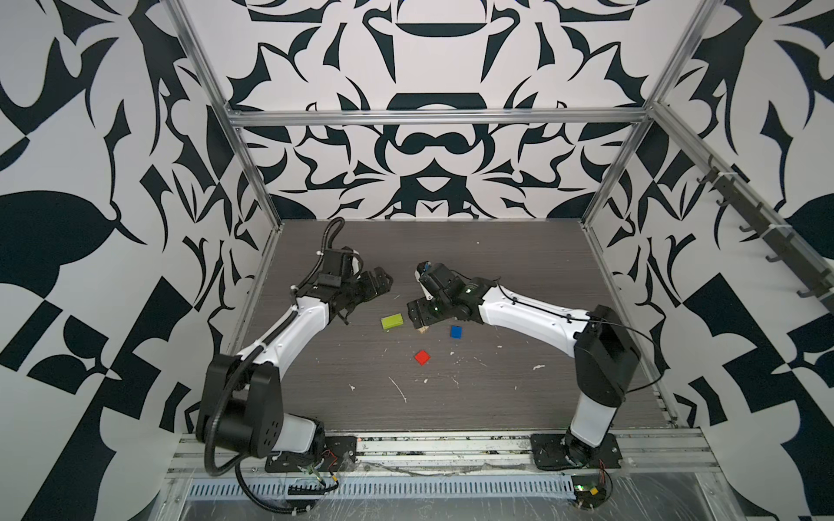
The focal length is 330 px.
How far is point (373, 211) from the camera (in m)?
1.25
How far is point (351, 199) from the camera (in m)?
1.21
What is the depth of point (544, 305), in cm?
54.8
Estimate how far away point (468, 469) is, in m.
0.73
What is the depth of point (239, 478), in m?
0.68
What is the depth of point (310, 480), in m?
0.74
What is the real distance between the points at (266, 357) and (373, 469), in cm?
44.9
